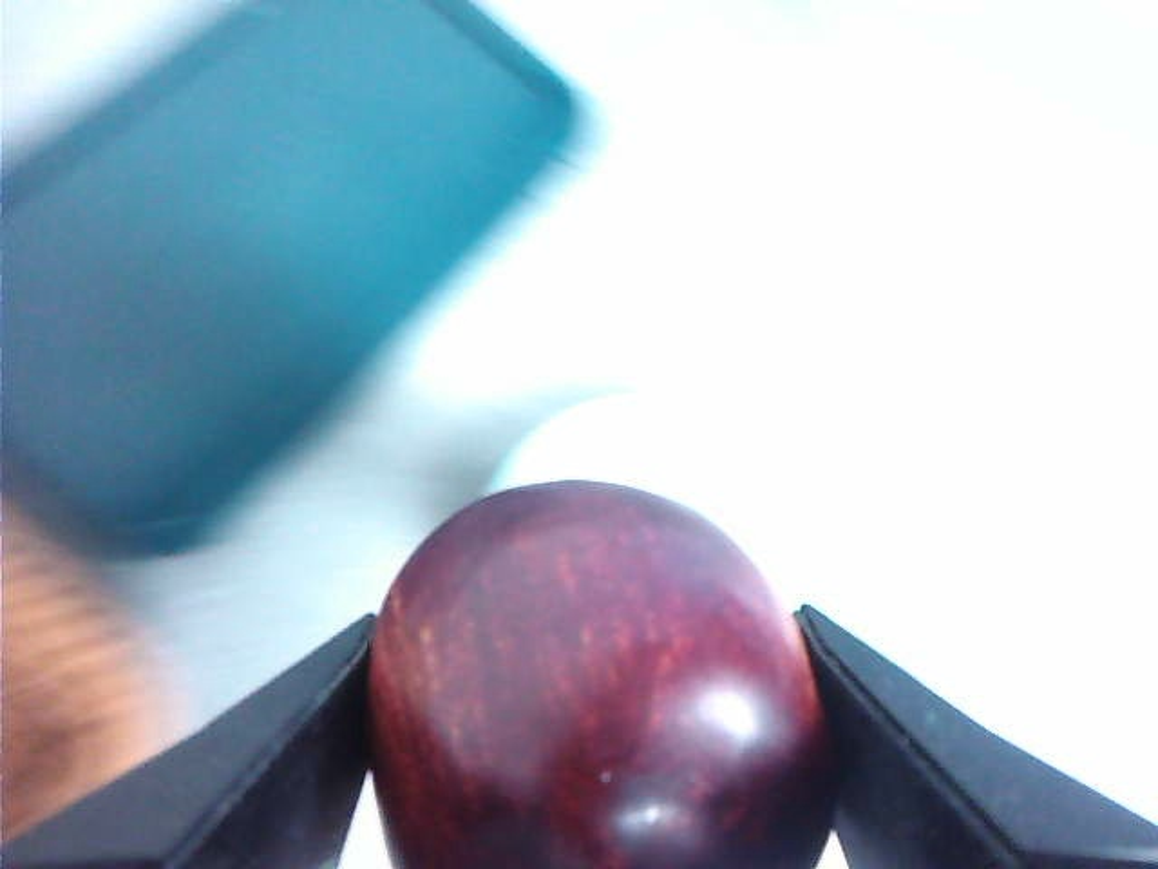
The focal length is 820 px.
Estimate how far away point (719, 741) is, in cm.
8.2
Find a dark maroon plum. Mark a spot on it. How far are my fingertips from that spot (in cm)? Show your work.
Where the fingertips would meet: at (599, 633), depth ≈ 12.3 cm
Dark maroon plum: at (592, 692), depth ≈ 8.2 cm
Forward = object depth - fingertip depth = 8.2 - 12.3 = -4.1 cm
Right of the fingertips ≈ -0.1 cm
Down from the fingertips ≈ -0.4 cm
Total distance = √(forward² + right² + down²) = √((-4.1)² + (-0.1)² + (-0.4)²) = 4.1 cm
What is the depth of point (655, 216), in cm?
38.2
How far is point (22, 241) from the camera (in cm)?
31.6
